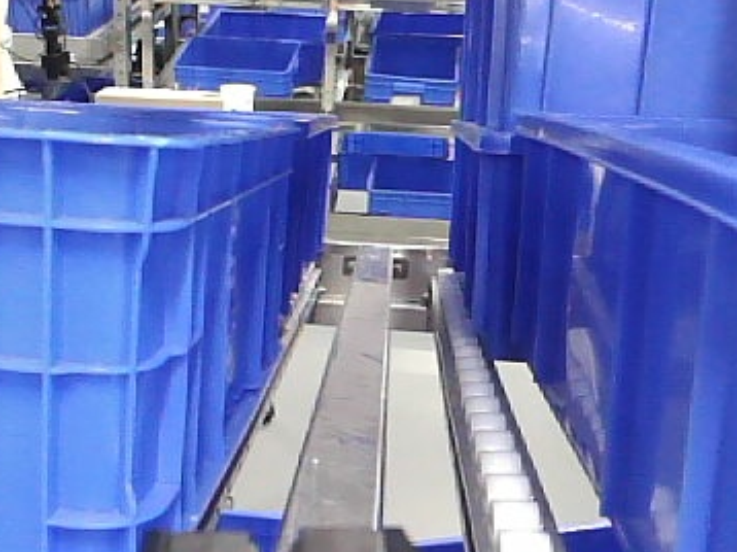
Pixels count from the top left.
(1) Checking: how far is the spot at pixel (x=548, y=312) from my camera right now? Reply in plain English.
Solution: The camera sees the spot at pixel (x=548, y=312) at a depth of 64.5 centimeters.
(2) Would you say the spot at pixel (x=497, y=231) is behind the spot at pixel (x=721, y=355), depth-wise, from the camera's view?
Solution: yep
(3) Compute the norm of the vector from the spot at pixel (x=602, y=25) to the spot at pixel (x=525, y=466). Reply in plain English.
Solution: The spot at pixel (x=602, y=25) and the spot at pixel (x=525, y=466) sit about 33.0 centimeters from each other.
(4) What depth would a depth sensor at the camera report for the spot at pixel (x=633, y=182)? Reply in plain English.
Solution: The estimated depth of the spot at pixel (x=633, y=182) from the camera is 41.1 centimeters.
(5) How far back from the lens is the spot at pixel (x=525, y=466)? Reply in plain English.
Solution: The distance from the camera to the spot at pixel (x=525, y=466) comes out to 54.0 centimeters.
